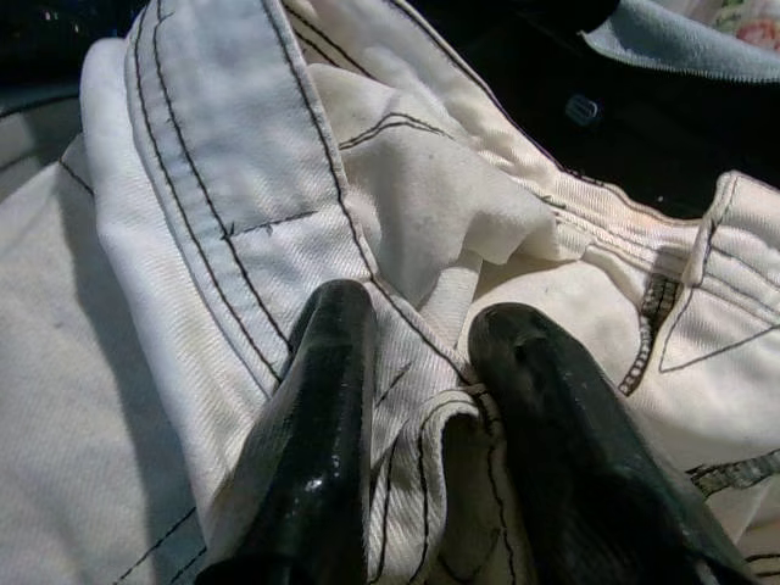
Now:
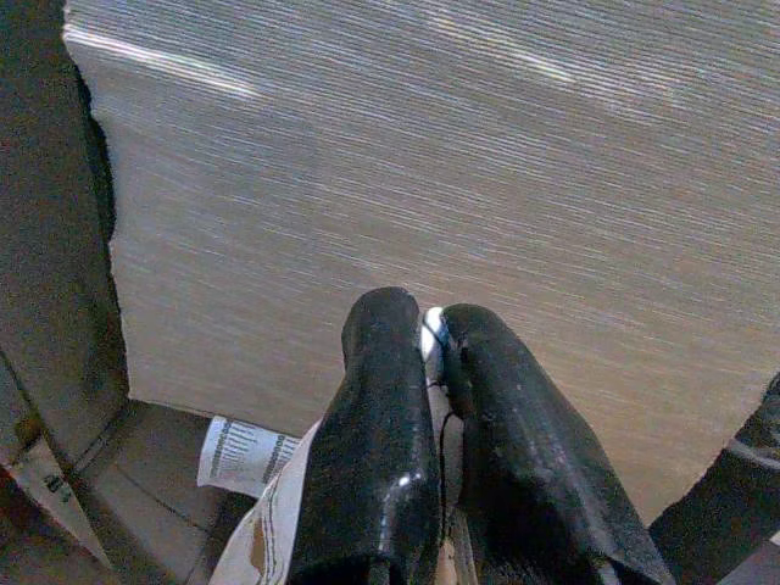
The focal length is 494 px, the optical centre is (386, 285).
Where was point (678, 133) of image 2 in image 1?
out of view
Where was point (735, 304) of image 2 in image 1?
out of view
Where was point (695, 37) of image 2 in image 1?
out of view
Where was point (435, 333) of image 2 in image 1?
moved
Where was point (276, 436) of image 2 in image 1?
out of view
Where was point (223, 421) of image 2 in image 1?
out of view
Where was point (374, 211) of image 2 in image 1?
out of view
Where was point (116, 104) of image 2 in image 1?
out of view
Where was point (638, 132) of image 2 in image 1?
out of view
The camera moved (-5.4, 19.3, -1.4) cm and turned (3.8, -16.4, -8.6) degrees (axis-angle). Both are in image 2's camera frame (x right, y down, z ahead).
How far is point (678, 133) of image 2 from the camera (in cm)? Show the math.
Same point in image 1: out of view, so can't triangulate
Depth ≈ 16.9 cm
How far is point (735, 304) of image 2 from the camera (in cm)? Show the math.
Same point in image 1: out of view, so can't triangulate
Depth ≈ 20.2 cm
